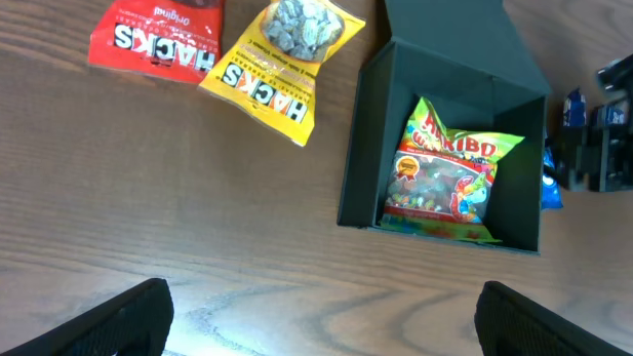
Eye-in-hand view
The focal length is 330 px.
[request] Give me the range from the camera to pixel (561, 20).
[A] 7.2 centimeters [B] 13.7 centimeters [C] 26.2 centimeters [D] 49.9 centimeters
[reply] D
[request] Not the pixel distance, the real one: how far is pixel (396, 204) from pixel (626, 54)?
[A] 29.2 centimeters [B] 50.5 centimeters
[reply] B
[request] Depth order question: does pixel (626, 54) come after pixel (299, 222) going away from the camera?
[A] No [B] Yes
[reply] B
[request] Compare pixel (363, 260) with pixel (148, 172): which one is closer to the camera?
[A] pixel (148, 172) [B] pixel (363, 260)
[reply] A
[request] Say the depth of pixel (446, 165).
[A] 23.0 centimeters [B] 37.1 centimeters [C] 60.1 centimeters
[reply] B
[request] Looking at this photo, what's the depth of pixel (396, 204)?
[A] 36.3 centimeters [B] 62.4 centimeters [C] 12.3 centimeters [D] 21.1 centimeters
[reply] A
